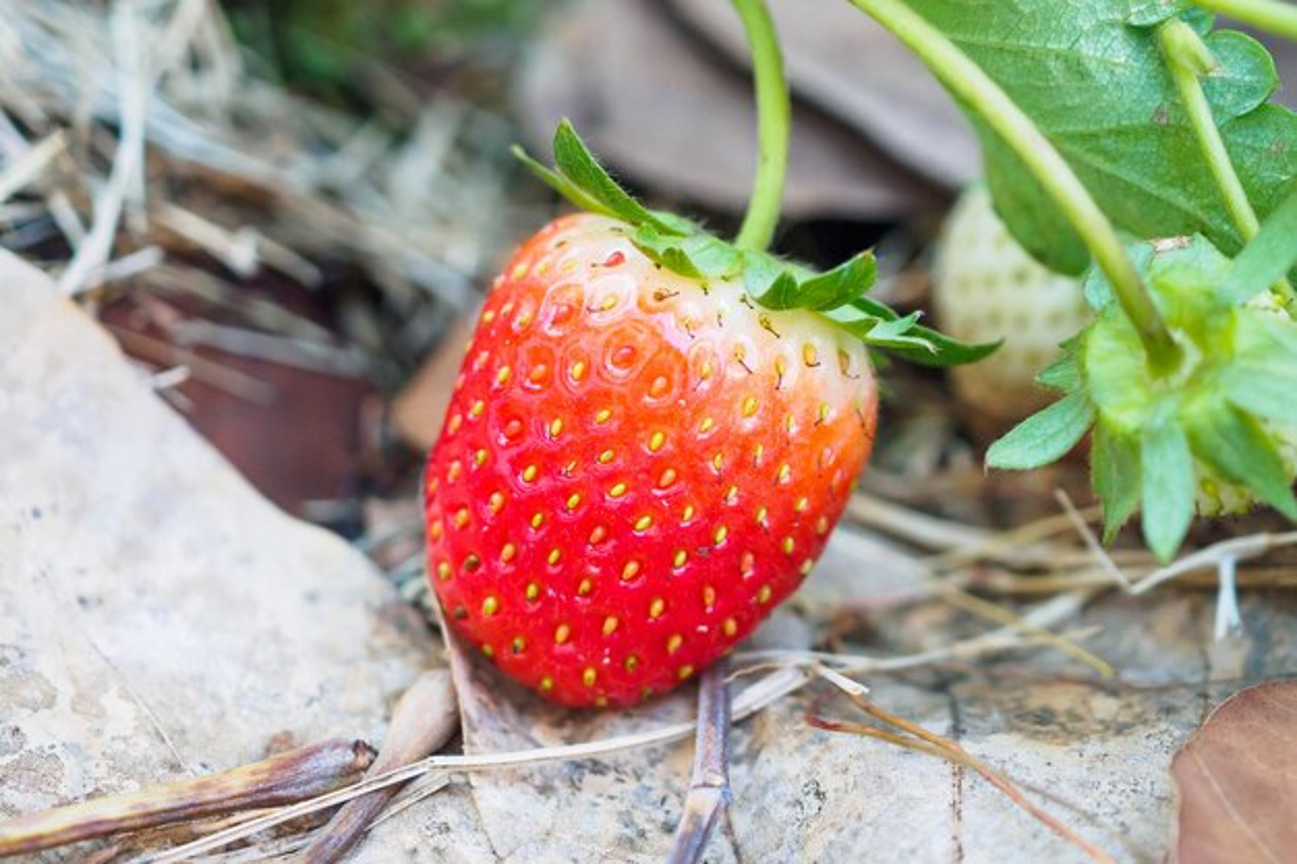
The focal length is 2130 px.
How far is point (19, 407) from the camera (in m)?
0.17
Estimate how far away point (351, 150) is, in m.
0.23
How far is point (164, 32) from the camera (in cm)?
21.8
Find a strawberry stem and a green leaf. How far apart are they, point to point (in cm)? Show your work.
Strawberry stem: at (1204, 123), depth ≈ 15.9 cm
Green leaf: at (931, 338), depth ≈ 15.9 cm
Offset in the image plane ≈ 2.6 cm
Depth offset = 15.9 - 15.9 = 0.0 cm
Distance = sqrt(offset in the image plane^2 + depth offset^2) = sqrt(2.6^2 + 0.0^2) = 2.6 cm
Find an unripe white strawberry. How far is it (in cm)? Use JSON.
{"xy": [999, 311], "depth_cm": 20.5}
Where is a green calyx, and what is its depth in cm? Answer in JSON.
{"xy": [746, 262], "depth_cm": 15.8}
